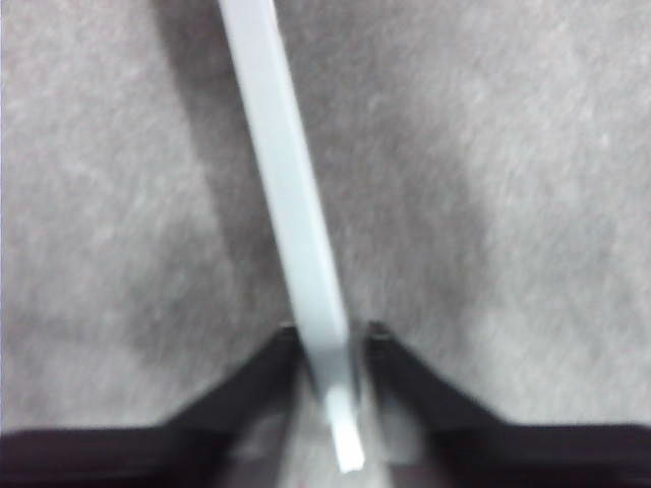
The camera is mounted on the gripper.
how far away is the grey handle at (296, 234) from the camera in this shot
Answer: Approximately 4.5 in.
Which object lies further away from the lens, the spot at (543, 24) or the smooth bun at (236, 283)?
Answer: I'd need a view that shows the smooth bun, and this one doesn't.
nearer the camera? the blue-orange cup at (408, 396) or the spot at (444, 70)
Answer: This image doesn't seem to have a blue-orange cup in it.
